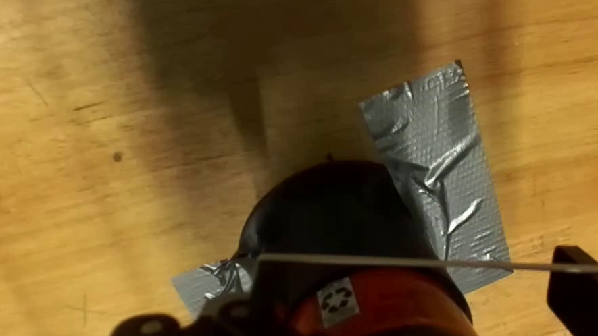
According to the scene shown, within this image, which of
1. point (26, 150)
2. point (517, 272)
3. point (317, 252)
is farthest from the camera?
point (517, 272)

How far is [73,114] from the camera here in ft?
0.690

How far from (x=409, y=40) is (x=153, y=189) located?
0.130 metres

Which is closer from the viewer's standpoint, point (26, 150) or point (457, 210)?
point (26, 150)

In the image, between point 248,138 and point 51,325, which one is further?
point 51,325

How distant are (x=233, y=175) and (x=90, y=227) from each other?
69 millimetres

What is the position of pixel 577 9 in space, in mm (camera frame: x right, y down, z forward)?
(121, -69, 213)

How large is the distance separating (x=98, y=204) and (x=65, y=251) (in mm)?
29

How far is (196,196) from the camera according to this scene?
22.9cm

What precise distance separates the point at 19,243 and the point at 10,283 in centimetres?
2.3

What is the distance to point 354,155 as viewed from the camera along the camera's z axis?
23.0 cm

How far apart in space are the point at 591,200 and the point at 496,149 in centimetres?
6.6

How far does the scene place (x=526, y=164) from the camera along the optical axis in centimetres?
24.0

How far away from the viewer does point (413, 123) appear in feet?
0.740

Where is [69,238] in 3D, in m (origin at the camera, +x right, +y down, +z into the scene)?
(-0.104, 0.032, 0.231)

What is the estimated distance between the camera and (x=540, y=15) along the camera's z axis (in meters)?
0.213

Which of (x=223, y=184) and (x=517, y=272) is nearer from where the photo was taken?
(x=223, y=184)

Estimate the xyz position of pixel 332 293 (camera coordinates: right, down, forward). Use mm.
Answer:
(11, 43, 168)

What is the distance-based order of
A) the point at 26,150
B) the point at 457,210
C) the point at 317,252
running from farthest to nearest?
the point at 457,210 → the point at 26,150 → the point at 317,252

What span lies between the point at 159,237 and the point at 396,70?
0.133m

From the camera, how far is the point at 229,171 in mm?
226

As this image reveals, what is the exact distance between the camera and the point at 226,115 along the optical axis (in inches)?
8.52

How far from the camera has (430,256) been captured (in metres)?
0.203
